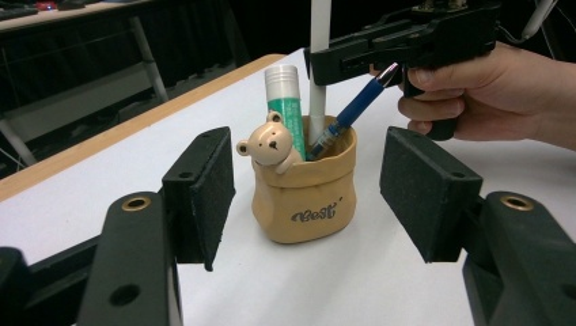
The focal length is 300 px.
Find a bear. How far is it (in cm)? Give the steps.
Position in the image: (269, 146)
Edge pixels: (255, 129), (291, 165)
Apparent size = √((291 - 255)² + (165 - 129)²) = 51 px
Real size ≈ 3.2 cm
Distance = focal length · real size / apparent size = 300 · 3.2 / 51 = 18.8 cm
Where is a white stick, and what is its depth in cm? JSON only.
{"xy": [318, 45], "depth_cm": 20.3}
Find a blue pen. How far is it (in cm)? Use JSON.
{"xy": [376, 84], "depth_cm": 19.6}
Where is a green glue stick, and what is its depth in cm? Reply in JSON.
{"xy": [280, 75], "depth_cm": 21.8}
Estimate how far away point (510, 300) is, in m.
0.055
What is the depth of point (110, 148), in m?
0.395
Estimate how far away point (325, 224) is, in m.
0.224
